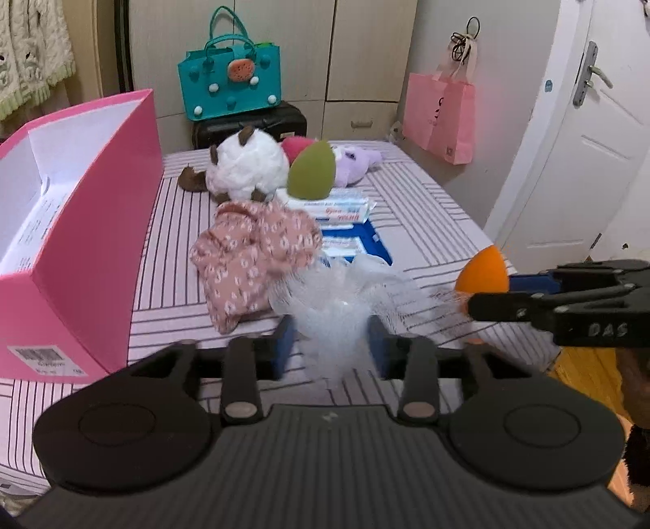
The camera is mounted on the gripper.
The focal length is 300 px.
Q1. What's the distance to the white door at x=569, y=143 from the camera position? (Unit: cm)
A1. 68.3 cm

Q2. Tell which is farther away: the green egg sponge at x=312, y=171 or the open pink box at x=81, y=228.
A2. The green egg sponge

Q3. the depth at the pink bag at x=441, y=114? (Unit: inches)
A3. 34.2 in

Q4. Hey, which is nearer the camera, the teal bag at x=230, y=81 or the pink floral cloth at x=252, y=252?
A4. The pink floral cloth

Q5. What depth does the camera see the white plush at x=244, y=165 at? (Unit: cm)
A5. 25.8 cm

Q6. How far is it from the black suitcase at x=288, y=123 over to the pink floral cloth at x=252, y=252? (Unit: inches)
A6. 31.3 in

